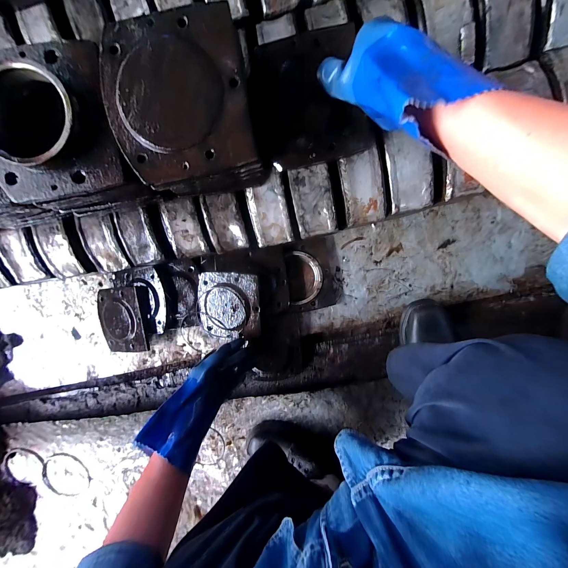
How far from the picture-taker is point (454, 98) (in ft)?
0.68

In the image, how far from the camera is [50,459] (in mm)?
758

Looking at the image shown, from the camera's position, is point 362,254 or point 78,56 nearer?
point 78,56

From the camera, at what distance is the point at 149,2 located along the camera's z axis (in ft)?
1.29

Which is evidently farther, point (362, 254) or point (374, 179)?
point (362, 254)

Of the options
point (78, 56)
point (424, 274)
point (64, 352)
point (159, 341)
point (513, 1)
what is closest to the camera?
point (78, 56)

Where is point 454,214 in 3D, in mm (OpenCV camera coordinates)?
(357, -145, 540)

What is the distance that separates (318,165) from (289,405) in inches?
19.68

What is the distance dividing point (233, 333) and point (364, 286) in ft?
1.03

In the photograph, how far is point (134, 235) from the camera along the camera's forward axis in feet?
1.43

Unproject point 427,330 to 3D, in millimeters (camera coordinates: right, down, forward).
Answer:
(277, 90, 500)

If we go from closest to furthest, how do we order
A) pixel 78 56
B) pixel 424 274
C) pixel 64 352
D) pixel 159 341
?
pixel 78 56 → pixel 424 274 → pixel 159 341 → pixel 64 352

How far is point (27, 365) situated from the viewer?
28.61 inches

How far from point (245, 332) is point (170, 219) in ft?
0.90

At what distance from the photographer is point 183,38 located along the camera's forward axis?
0.27 metres

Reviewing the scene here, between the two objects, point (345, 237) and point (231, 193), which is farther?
point (345, 237)

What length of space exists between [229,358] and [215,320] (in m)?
0.10

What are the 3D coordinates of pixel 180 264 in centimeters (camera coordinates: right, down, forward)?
(-23.8, -4.4, 59.4)

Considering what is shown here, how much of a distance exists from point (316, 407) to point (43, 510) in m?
0.97

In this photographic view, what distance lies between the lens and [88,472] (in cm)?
75.2

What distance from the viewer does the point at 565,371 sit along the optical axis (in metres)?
0.15

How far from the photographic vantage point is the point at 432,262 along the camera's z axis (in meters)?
0.55

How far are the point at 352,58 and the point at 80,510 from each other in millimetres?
1264
